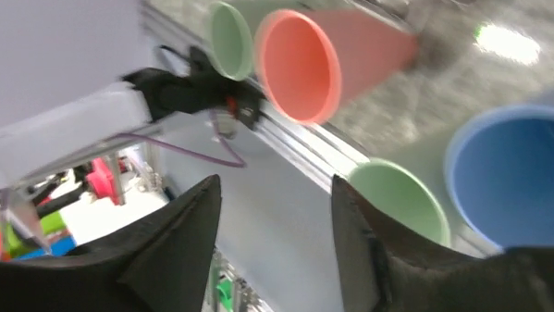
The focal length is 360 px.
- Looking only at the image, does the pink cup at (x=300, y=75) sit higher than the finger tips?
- yes
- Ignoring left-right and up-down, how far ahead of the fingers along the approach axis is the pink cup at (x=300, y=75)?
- 6.6 in
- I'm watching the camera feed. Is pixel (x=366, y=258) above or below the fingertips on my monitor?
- below
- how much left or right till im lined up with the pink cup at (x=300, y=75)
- right 0.6 in
